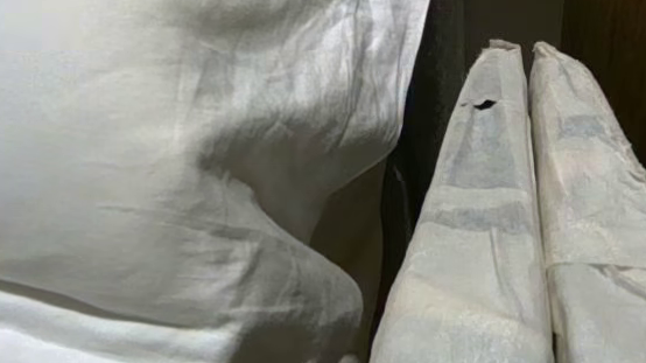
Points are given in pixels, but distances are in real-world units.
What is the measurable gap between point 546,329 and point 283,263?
21.6 cm

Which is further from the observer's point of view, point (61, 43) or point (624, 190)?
point (61, 43)

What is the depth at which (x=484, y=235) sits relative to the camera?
88 mm

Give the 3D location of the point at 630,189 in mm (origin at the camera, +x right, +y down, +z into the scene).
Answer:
(39, 1, 91)

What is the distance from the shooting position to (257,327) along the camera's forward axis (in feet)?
0.901

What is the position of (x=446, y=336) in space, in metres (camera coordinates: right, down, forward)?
(0.013, 0.016, 0.078)

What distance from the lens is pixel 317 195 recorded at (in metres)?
0.343

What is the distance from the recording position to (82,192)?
0.256 metres

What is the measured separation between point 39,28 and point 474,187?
20.7 cm

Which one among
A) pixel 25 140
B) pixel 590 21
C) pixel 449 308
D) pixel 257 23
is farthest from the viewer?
pixel 590 21

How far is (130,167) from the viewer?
10.08 inches

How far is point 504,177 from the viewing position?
96mm

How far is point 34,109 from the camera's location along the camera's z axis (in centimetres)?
25.7

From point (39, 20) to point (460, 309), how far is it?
0.222 metres

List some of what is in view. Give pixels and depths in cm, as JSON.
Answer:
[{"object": "pillow", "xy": [56, 27], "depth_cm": 26.3}]

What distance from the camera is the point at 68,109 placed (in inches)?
10.11

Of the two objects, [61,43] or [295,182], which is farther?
[295,182]

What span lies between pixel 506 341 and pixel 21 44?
0.740 feet
